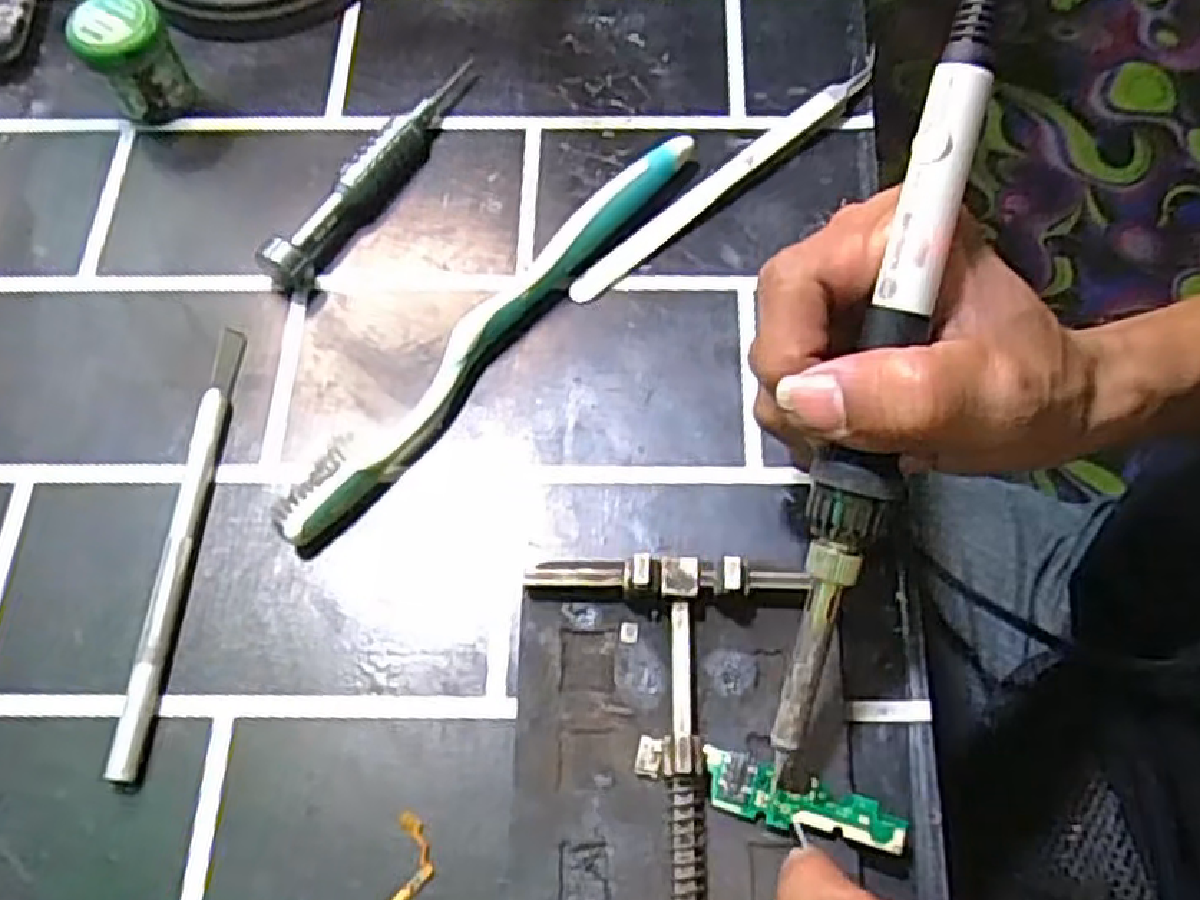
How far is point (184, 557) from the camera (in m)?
0.299
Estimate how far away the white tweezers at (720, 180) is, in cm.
36.0
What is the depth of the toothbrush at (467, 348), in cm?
33.0
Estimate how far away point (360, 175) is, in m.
0.349
